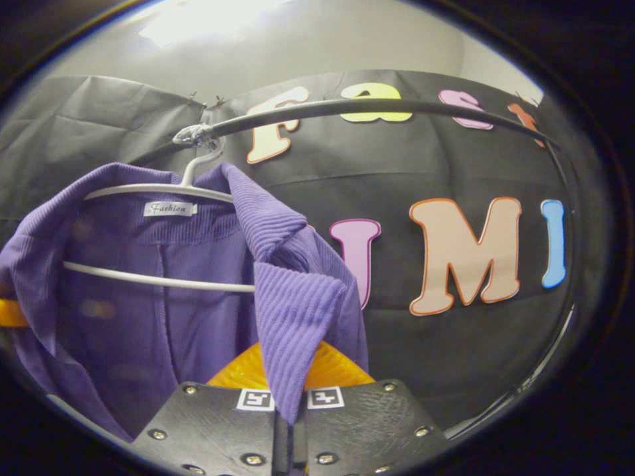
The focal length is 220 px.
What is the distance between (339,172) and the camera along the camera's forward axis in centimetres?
54.6

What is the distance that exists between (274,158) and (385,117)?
39.4 centimetres

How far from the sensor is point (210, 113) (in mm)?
789

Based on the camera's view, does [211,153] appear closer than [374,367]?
Yes

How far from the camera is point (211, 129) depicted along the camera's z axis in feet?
0.606

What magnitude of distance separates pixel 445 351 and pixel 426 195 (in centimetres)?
44.5

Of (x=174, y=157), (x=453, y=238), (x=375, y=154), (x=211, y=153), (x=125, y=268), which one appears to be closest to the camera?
(x=125, y=268)

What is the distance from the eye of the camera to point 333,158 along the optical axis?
56.0 cm

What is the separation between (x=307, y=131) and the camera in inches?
23.87

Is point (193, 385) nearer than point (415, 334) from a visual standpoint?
Yes

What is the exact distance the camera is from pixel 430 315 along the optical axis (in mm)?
426

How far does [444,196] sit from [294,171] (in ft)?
1.372

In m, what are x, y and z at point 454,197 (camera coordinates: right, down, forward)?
(0.349, -0.116, 0.446)

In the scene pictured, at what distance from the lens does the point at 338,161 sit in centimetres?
55.5

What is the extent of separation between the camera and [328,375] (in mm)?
80

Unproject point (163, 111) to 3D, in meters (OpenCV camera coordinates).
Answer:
(-0.606, -0.615, 0.551)

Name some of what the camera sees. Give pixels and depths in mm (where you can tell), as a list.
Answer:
- purple ribbed jacket (128, 284): 139 mm
- black rail (353, 108): 171 mm
- white hanger (161, 281)

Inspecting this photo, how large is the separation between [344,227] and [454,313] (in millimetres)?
371
